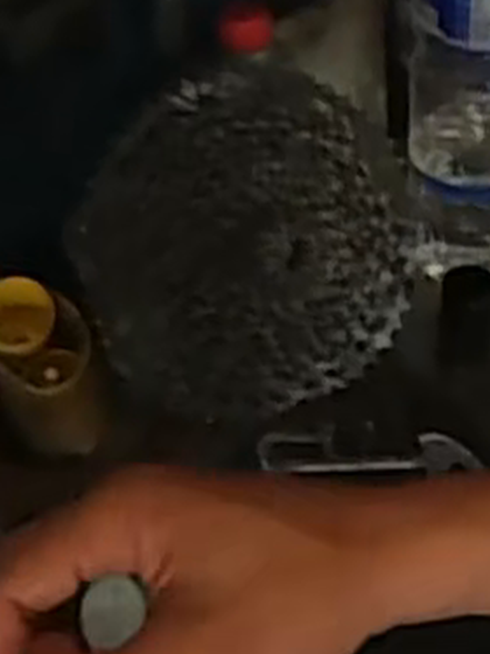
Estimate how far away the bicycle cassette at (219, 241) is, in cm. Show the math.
Endpoints: (239, 59), (239, 423)
Actual size ≈ 20.2 cm
Size in the image = 423 − 59 = 364 px
Focal length ≈ 1290 px
Depth = focal length × actual size ÷ size in the image = 1290 × 20.2 ÷ 364 = 71.6 cm
